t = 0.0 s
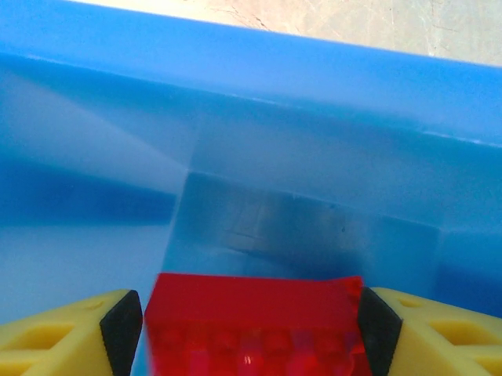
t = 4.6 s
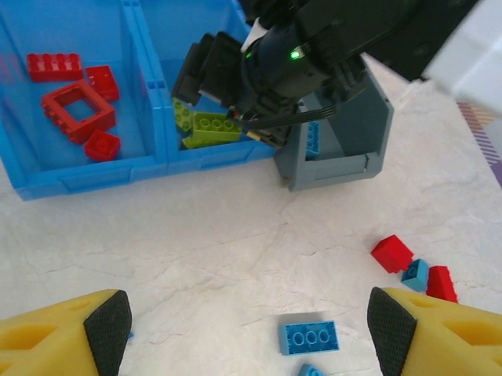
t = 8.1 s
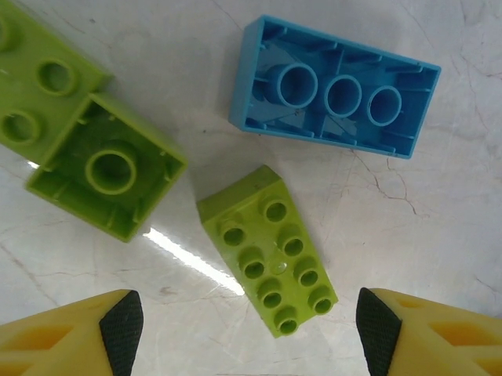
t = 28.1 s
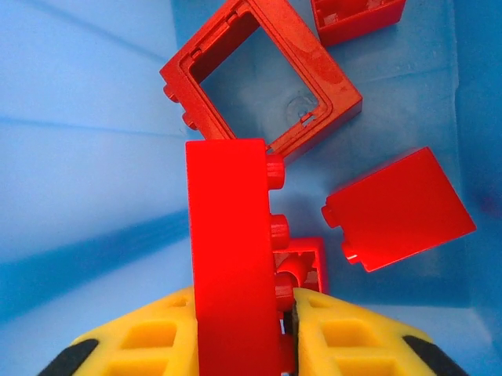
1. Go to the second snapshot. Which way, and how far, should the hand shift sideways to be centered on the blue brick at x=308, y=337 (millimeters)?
71 to the right
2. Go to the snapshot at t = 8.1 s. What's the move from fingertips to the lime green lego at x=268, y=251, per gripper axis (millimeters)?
7 to the right, 3 up and 23 forward
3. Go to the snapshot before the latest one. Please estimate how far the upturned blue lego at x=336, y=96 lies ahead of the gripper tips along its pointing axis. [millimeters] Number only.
37
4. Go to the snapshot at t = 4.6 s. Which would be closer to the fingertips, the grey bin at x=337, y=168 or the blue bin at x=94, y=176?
blue bin
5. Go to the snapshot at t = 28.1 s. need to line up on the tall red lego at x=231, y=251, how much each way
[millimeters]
4 to the left and 29 up
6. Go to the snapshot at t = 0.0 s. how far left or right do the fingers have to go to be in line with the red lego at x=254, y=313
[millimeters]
2 to the right
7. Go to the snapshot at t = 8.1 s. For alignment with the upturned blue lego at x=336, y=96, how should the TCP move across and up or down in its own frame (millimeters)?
29 to the right and 55 up
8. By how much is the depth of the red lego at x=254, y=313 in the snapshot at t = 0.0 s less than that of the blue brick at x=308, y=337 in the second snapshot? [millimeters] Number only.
254
